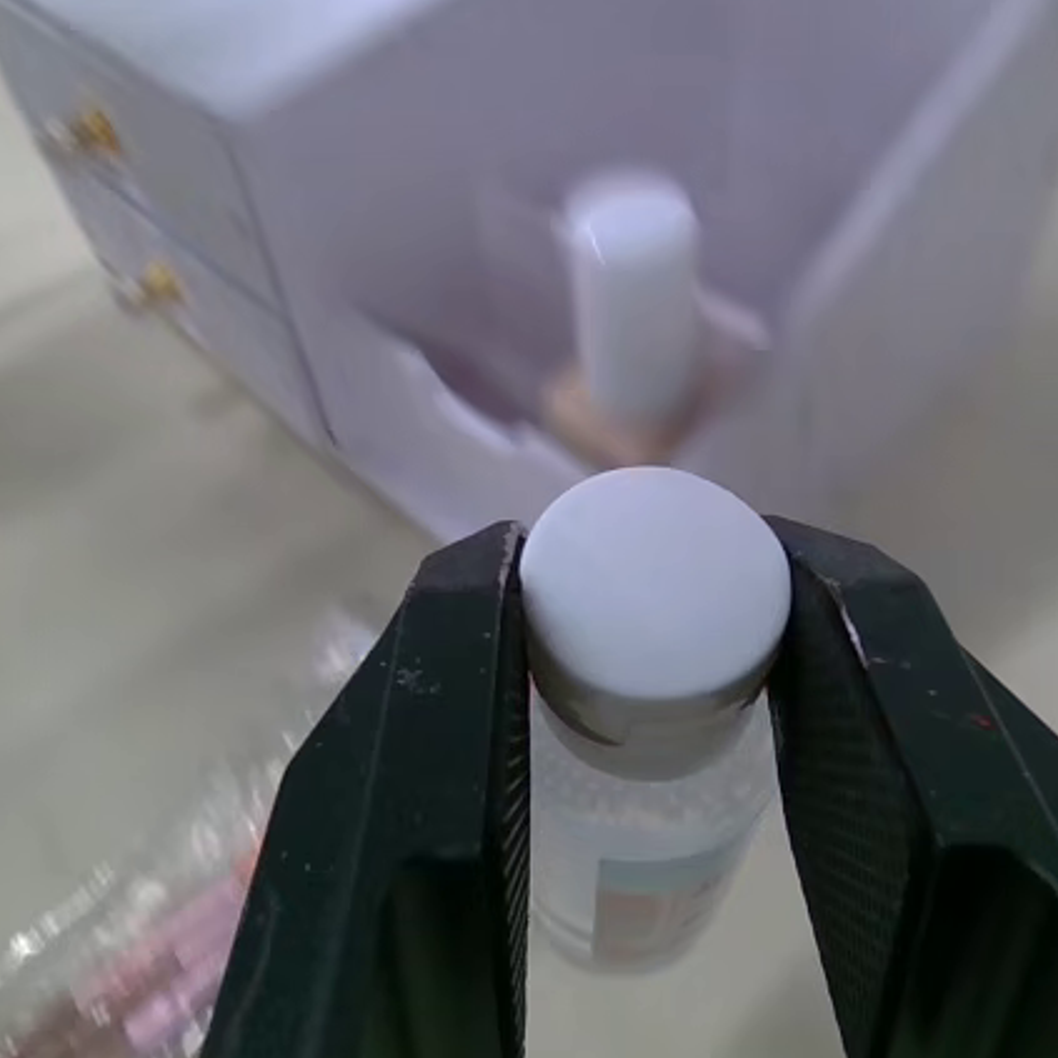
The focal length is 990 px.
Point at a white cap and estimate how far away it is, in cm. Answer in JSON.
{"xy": [654, 571], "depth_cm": 8.4}
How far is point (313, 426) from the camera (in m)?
0.288
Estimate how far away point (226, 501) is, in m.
0.299
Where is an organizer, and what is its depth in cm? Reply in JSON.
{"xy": [346, 81], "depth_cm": 21.8}
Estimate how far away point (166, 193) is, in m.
0.267
